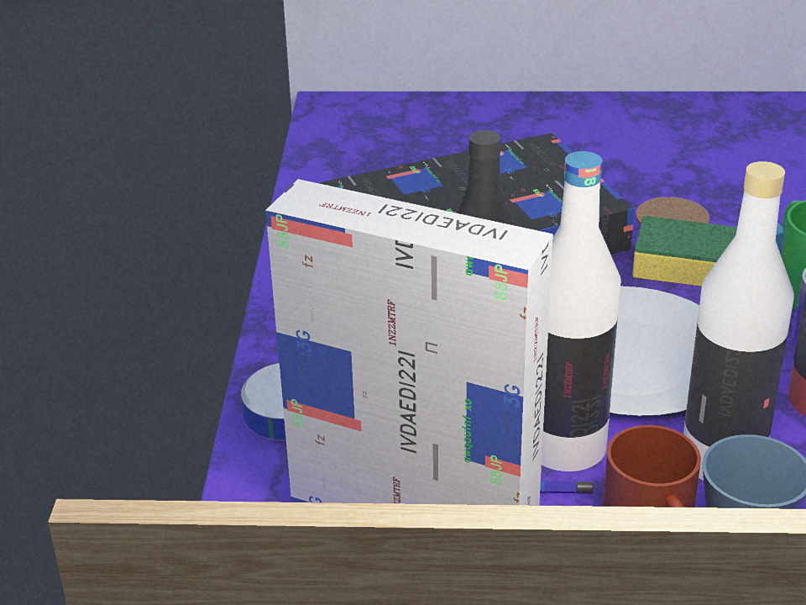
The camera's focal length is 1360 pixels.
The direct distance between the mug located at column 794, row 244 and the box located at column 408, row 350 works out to 0.55 metres.
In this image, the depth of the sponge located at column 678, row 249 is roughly 1.48 metres.
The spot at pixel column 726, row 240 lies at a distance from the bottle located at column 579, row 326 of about 0.40 metres.
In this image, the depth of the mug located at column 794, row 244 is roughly 1.42 metres.
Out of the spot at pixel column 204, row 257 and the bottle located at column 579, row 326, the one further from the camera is the spot at pixel column 204, row 257.
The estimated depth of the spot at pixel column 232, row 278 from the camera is 2.74 metres.
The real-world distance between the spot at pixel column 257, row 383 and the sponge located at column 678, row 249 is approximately 0.49 metres.
